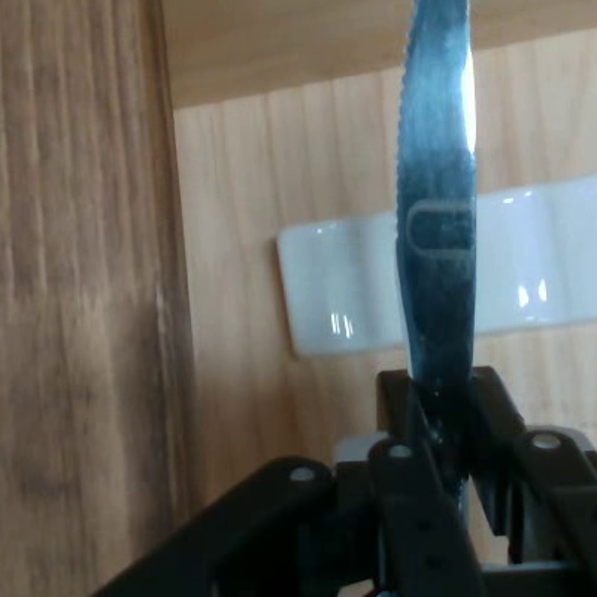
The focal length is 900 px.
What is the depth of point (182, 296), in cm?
20.9
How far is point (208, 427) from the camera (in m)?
0.306
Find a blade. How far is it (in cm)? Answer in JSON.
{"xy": [436, 127], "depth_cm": 16.7}
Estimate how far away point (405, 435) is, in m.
0.160
